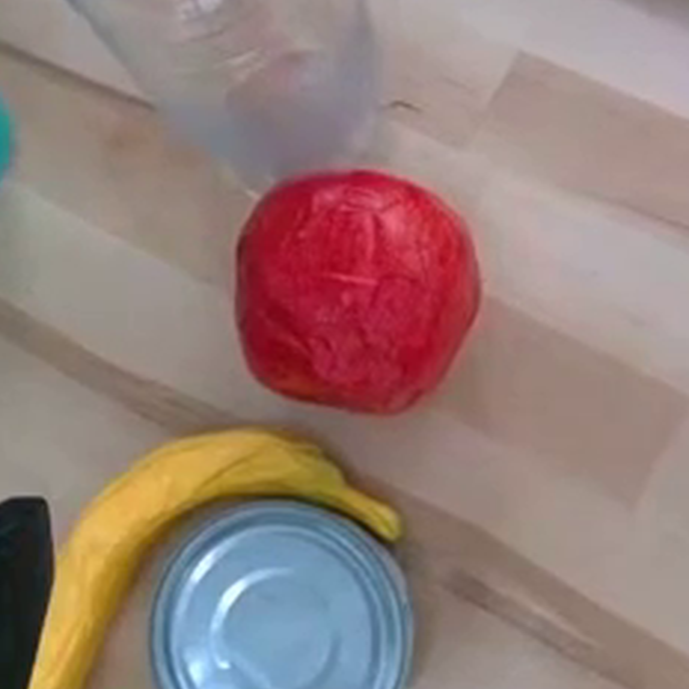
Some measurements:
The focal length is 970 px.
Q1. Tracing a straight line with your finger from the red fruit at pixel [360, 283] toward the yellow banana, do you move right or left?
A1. left

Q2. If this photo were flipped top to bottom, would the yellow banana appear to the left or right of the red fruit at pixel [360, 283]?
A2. left

